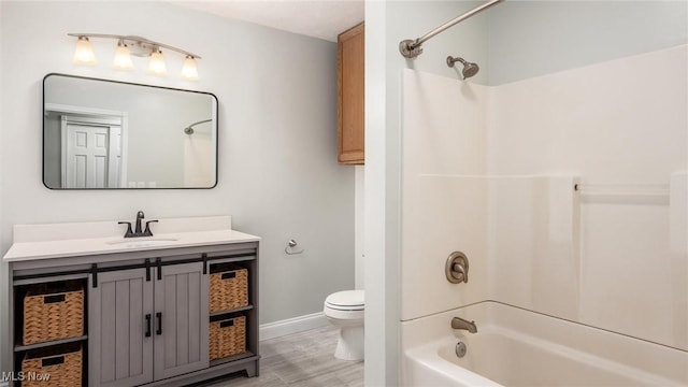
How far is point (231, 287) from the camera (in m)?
2.598
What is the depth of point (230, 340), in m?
2.617
